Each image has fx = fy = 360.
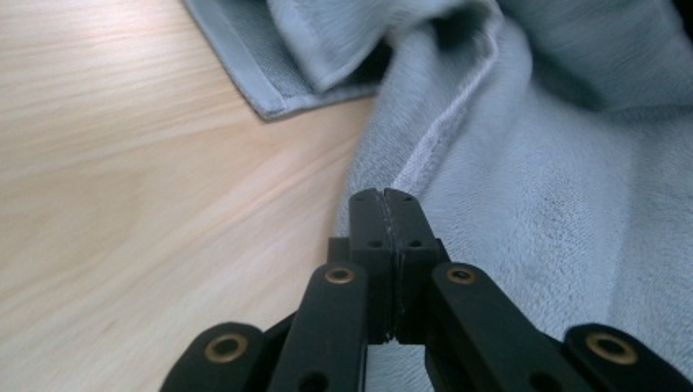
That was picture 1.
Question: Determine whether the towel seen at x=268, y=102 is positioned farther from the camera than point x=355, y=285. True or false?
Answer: True

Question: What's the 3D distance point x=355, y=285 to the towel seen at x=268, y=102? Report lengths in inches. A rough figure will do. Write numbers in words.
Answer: Five inches

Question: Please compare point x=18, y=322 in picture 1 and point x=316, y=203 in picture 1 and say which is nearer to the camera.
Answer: Point x=18, y=322 in picture 1

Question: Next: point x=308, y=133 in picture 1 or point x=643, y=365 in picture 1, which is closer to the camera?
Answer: Point x=643, y=365 in picture 1

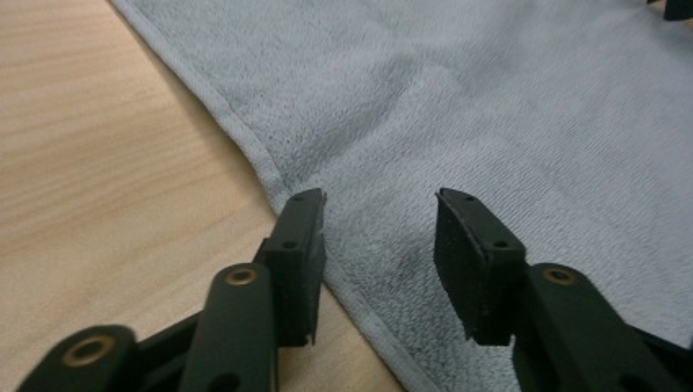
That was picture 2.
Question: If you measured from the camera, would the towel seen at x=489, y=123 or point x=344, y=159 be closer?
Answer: Point x=344, y=159

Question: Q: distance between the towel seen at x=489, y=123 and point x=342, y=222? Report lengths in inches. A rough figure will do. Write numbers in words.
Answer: Four inches

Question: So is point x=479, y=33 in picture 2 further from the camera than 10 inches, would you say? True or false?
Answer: False

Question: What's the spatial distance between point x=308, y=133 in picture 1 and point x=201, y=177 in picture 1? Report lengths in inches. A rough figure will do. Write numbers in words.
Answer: Two inches

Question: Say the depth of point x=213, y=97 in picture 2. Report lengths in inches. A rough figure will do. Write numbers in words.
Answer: Five inches

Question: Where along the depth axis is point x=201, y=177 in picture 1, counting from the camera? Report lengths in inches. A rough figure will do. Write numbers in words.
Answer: Five inches

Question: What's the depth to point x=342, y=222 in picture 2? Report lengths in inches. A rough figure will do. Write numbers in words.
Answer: Four inches

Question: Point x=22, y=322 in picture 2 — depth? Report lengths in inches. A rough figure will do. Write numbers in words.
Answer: Three inches

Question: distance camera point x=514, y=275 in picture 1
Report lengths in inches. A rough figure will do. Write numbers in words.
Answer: Six inches

